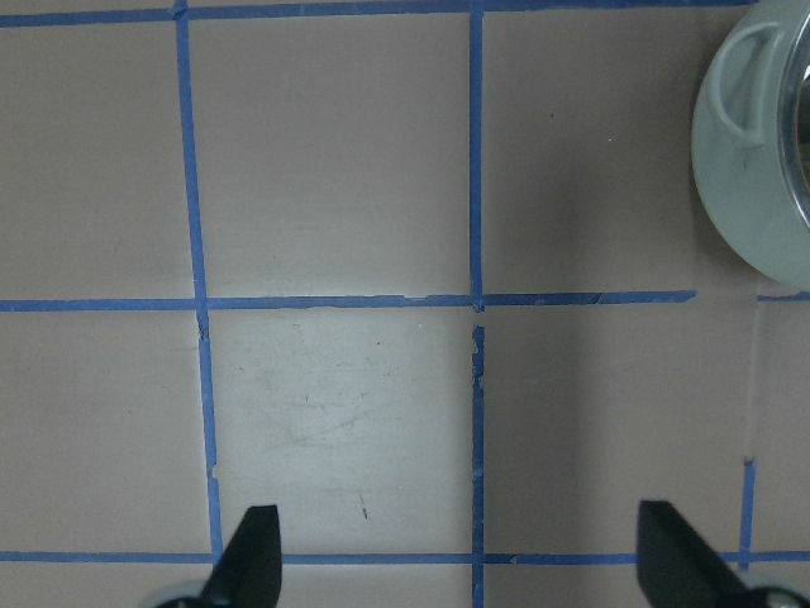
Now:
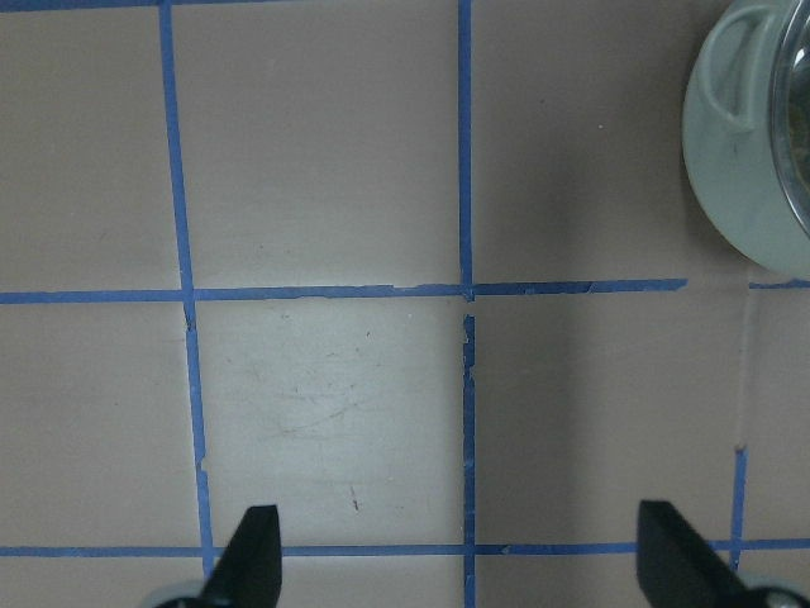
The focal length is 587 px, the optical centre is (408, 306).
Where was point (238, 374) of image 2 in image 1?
[250, 382]
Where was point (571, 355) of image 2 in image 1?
[580, 365]
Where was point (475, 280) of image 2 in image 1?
[485, 291]
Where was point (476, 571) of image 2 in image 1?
[484, 581]
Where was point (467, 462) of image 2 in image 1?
[476, 472]
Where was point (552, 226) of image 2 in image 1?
[561, 237]
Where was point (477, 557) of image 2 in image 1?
[486, 567]
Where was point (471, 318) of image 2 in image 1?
[480, 328]
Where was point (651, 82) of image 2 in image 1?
[660, 96]
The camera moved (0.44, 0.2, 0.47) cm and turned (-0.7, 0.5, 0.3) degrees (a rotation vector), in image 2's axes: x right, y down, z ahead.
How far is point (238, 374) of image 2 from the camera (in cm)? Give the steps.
In image 1: (250, 382)
Lens distortion: small
With the camera's turn undone = (250, 382) rotated by (0.7, -0.5, -0.3) degrees = (245, 376)
Shift in x = 245 - 238 = 7 px, too small to triangulate
Depth by eye ≈ 51.0 cm
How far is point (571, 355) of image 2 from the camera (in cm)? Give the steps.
In image 1: (580, 365)
Lens distortion: small
With the camera's turn undone = (580, 365) rotated by (0.7, -0.5, -0.3) degrees = (575, 357)
Shift in x = 575 - 571 = 4 px, too small to triangulate
Depth by eye ≈ 50.4 cm
